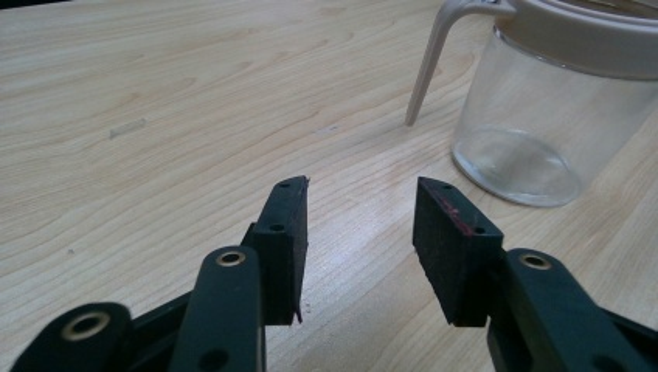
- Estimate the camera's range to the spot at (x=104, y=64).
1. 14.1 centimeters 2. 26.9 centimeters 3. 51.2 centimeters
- 2
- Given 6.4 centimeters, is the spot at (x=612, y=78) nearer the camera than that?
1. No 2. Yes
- 1
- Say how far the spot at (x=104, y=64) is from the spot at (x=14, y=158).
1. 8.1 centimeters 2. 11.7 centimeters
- 2
